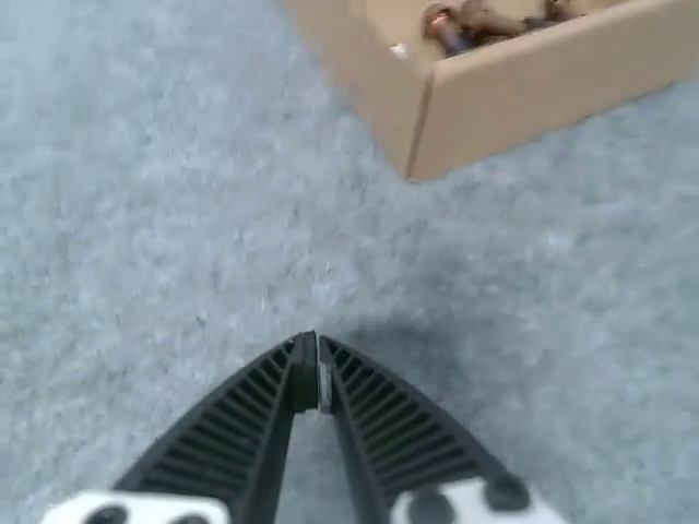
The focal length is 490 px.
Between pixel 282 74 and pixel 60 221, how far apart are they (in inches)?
5.24

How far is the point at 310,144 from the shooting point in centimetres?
24.4

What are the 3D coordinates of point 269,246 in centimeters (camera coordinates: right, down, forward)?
(-3.4, -0.7, 21.5)

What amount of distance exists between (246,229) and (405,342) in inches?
3.35

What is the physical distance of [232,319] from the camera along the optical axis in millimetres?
198

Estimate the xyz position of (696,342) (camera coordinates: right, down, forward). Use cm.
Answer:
(14.5, 3.3, 20.5)

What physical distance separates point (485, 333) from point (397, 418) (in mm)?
114

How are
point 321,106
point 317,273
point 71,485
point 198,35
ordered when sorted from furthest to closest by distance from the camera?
point 198,35
point 321,106
point 317,273
point 71,485

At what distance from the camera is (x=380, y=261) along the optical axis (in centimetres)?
21.4

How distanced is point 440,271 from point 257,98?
0.132 meters

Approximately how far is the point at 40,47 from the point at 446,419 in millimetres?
292

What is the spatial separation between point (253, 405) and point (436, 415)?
0.037 m

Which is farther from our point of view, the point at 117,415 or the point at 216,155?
the point at 216,155

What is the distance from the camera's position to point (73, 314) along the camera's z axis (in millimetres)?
195

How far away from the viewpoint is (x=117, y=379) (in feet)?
0.604

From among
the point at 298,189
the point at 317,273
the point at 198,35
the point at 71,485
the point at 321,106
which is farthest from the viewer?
the point at 198,35

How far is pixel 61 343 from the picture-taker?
0.621 ft

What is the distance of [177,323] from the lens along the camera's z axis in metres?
0.196

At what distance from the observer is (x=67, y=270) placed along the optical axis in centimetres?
20.3

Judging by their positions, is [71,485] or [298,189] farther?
[298,189]

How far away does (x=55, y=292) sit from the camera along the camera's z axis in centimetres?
19.9

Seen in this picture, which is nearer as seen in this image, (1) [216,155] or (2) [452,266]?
(2) [452,266]

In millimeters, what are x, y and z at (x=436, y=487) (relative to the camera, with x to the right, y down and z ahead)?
(14, 35, 77)
